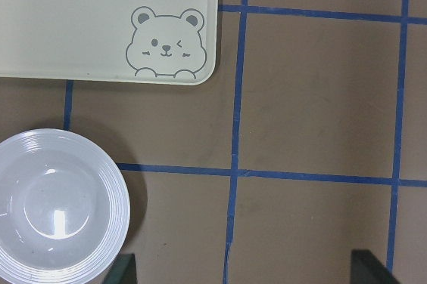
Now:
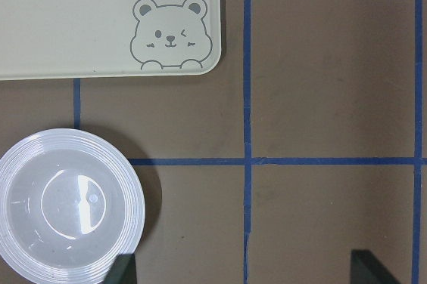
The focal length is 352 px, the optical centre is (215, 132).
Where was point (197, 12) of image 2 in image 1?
[195, 24]
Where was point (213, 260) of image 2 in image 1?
[194, 268]
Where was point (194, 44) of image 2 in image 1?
[189, 55]
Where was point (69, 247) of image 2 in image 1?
[50, 248]
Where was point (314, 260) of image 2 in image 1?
[292, 272]
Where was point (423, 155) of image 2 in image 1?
[400, 177]
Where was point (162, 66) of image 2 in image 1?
[156, 74]
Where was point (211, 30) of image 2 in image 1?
[207, 43]
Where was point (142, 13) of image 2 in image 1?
[140, 22]
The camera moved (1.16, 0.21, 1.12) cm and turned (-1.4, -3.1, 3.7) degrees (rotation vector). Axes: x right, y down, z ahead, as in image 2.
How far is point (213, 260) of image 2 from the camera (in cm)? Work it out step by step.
Match in image 1: (194, 268)
Lens distortion: small
With the camera's turn undone = (194, 268) rotated by (1.4, 3.1, -3.7) degrees = (222, 259)
Parallax in x = 222 − 213 = 9 px, too small to triangulate
Estimated depth ≈ 50.5 cm
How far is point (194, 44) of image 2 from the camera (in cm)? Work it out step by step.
Match in image 1: (189, 55)
Lens distortion: small
With the camera's turn undone = (189, 55) rotated by (1.4, 3.1, -3.7) degrees = (203, 47)
Parallax in x = 203 − 194 = 9 px, too small to triangulate
Estimated depth ≈ 49.5 cm
